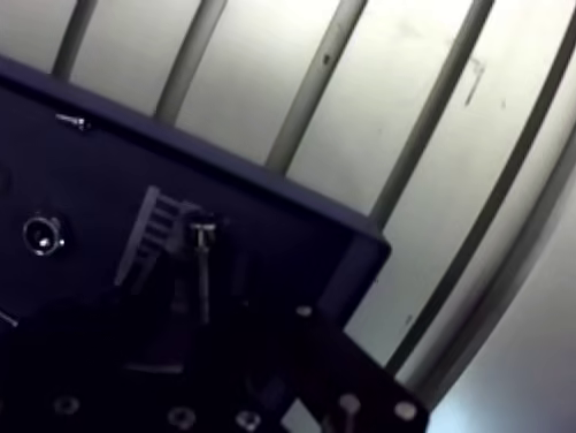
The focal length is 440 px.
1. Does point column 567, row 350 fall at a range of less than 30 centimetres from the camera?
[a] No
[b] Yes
b
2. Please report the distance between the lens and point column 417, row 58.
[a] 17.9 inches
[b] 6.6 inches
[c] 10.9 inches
b
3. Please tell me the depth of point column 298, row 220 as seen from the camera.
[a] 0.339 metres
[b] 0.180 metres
b
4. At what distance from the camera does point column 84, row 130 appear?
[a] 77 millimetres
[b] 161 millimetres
b
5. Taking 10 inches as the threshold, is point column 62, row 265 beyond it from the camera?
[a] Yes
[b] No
b
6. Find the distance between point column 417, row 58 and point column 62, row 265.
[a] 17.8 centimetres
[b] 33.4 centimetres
a
